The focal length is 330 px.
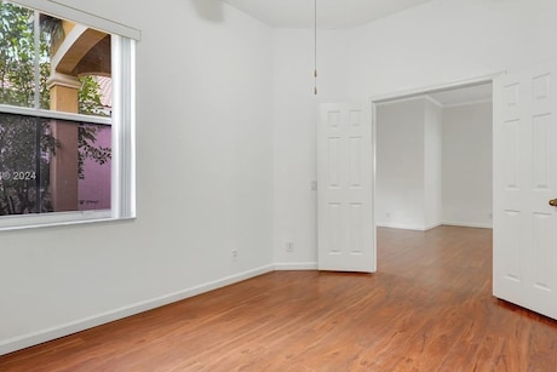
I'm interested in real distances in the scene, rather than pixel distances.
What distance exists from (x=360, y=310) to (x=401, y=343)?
1.96 feet

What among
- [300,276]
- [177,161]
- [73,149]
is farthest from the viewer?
[300,276]

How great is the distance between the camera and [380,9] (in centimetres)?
377

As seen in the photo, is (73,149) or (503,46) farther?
(503,46)

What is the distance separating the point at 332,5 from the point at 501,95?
6.36ft

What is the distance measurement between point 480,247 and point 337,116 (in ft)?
11.2

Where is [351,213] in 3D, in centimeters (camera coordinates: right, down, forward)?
(88, 33, 406)

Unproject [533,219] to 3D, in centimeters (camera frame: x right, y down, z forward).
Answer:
(214, 28, 289)

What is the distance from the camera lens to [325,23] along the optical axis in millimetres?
4054

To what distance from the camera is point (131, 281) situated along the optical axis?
9.22 feet

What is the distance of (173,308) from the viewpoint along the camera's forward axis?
2983mm

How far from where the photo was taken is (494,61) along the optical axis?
3230 mm

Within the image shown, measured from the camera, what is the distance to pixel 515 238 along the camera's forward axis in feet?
10.0

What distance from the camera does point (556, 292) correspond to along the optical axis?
2723 mm

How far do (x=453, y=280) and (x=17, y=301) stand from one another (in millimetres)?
4020

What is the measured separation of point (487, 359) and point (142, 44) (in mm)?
3482

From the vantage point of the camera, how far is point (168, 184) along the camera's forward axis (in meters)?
3.07

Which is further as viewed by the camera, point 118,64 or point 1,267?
point 118,64

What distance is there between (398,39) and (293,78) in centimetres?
130

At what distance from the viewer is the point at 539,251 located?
9.36ft

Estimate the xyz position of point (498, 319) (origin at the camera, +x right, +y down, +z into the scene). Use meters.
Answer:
(1.78, 1.08, 2.79)

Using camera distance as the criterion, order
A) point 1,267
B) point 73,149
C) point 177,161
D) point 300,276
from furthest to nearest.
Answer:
point 300,276, point 177,161, point 73,149, point 1,267

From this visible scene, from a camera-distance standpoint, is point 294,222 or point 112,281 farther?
point 294,222
